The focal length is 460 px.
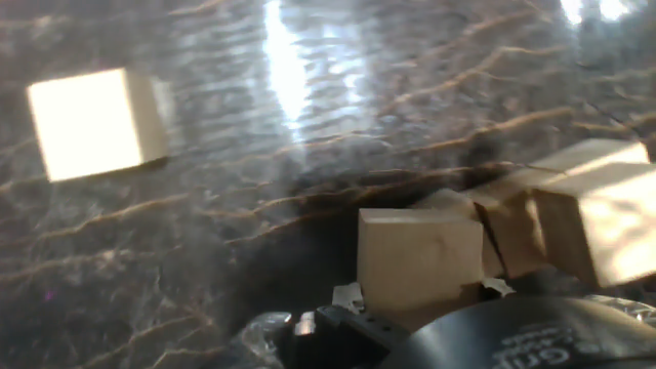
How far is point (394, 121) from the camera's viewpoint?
1.006ft

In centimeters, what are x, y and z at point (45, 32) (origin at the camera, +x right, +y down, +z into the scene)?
(-17.7, -9.5, 28.4)

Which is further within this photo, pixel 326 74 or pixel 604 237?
pixel 326 74

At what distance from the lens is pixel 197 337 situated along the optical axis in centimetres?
31.7

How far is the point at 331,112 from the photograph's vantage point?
303mm

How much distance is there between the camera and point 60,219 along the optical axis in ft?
0.984

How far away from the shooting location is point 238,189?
30.6cm

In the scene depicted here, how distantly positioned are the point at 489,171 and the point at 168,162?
213 mm

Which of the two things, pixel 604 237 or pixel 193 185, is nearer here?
pixel 604 237

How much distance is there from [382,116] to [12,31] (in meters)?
0.234

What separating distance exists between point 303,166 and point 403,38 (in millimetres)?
105

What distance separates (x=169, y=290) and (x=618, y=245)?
0.870 ft

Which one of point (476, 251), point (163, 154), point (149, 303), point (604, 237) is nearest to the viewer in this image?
point (476, 251)

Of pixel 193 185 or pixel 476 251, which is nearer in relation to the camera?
pixel 476 251

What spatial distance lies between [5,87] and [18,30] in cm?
3.6

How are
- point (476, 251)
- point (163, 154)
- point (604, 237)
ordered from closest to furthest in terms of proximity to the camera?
1. point (476, 251)
2. point (604, 237)
3. point (163, 154)

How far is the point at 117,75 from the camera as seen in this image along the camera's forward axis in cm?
24.3

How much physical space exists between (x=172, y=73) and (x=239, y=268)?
0.133m

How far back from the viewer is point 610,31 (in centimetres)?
30.7

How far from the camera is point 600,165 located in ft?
0.874

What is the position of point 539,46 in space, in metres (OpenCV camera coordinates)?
(0.134, -0.092, 0.306)

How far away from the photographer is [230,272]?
313 mm

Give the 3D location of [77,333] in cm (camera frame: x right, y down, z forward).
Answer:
(-17.2, 9.7, 31.1)
